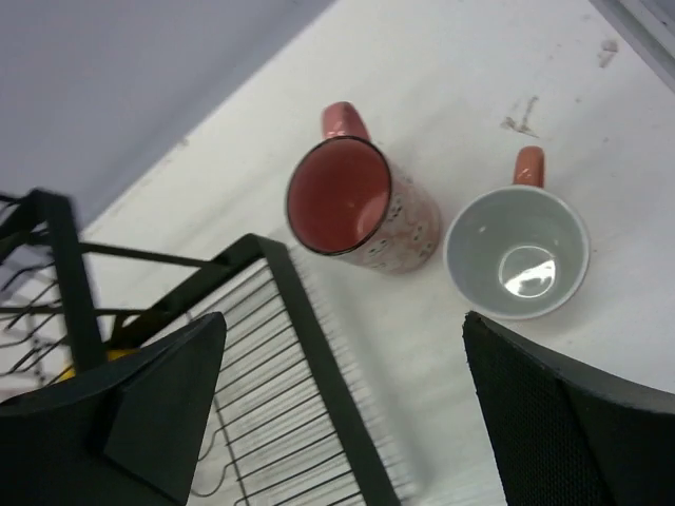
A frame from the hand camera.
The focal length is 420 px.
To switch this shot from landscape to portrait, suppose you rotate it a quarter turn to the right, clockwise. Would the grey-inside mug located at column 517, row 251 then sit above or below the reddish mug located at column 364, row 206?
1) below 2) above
1)
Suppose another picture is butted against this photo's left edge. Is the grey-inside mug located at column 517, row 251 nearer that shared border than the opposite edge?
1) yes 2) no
2)
